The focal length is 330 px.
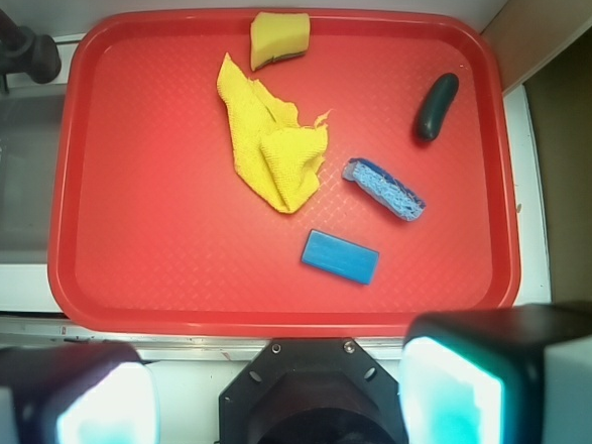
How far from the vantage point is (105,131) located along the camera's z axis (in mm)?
291

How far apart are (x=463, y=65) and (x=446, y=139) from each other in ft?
0.274

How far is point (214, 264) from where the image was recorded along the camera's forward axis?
0.281 m

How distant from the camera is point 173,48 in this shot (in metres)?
0.305

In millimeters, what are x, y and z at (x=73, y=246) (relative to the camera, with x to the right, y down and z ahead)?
(-193, 21, 272)

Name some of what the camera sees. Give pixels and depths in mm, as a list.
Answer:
- blue block [338, 256]: 277 mm
- yellow cloth [269, 148]: 265 mm
- yellow sponge [279, 37]: 293 mm
- blue sponge [383, 190]: 280 mm
- plastic pickle [436, 106]: 299 mm

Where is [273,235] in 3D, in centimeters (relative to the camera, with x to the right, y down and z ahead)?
(-1.9, 1.2, 28.7)

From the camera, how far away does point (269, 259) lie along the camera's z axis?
0.284m

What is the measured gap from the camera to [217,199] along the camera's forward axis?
0.946 ft

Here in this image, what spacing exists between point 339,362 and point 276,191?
145 millimetres

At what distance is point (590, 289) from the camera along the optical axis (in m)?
0.266

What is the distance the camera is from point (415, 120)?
1.024 feet

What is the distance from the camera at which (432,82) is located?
0.319m

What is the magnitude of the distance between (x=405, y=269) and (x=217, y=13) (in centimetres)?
29.0

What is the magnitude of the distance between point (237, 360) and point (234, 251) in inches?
3.61
